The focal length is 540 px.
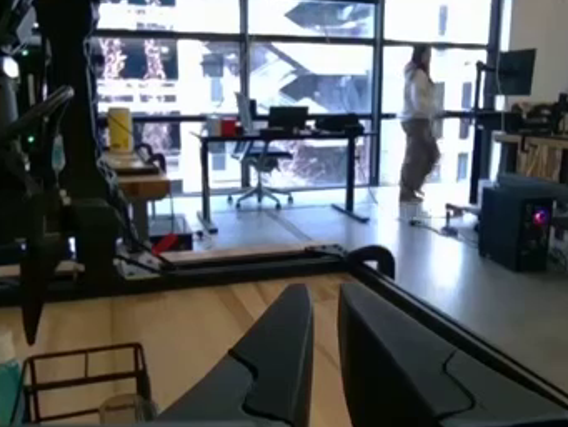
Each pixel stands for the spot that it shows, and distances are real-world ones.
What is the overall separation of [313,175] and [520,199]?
1.959 m

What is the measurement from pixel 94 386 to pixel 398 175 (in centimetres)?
477.7

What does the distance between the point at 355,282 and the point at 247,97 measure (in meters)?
4.069

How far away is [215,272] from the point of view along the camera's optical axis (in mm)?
776

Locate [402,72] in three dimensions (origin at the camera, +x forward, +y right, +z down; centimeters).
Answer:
(501.7, 108.8, -129.6)

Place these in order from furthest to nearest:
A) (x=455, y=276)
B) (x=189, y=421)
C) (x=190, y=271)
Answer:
(x=455, y=276), (x=190, y=271), (x=189, y=421)

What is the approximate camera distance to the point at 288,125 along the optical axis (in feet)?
14.650

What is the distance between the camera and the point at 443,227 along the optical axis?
410.6cm

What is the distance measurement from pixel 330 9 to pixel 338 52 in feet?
1.230

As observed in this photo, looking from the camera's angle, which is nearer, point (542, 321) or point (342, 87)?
point (542, 321)

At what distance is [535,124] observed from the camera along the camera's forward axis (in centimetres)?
385.0

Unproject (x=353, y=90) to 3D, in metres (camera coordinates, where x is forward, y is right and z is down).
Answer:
(4.972, 0.637, -1.116)

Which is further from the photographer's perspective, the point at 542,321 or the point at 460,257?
the point at 460,257

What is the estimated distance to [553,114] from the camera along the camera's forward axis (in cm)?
370.7

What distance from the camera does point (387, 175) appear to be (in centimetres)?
514.0

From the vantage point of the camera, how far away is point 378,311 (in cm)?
9.1

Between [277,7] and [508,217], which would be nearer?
[508,217]

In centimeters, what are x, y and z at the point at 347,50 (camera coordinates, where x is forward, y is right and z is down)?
(488.9, 56.7, -145.7)

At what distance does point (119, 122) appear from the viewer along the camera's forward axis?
2.280 meters

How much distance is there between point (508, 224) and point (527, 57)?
1393 mm

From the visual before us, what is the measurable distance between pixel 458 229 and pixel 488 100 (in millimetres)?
1094

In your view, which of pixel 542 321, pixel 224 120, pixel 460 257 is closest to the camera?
pixel 542 321

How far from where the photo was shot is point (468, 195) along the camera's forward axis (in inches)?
178.68
